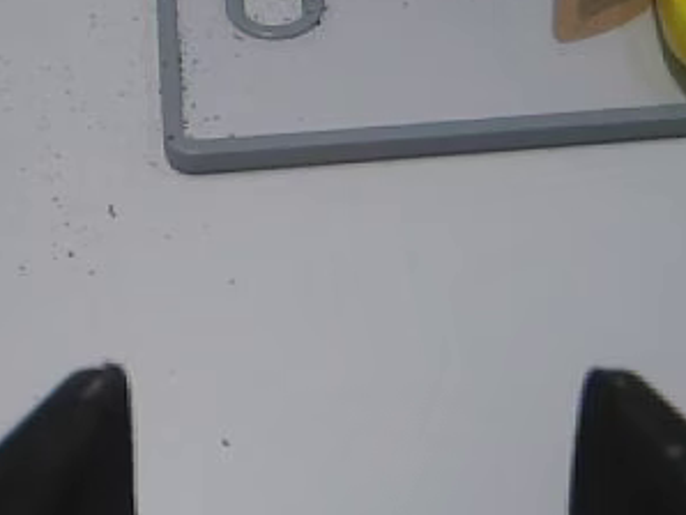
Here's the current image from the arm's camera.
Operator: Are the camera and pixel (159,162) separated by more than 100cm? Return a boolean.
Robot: False
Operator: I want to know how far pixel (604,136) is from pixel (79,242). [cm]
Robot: That's roughly 19.7cm.
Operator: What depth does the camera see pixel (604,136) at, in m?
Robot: I'd say 0.426m.
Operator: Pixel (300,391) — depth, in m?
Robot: About 0.365m from the camera.
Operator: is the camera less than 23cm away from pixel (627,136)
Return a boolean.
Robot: False
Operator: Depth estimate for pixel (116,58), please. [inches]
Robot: It's 17.4in away.
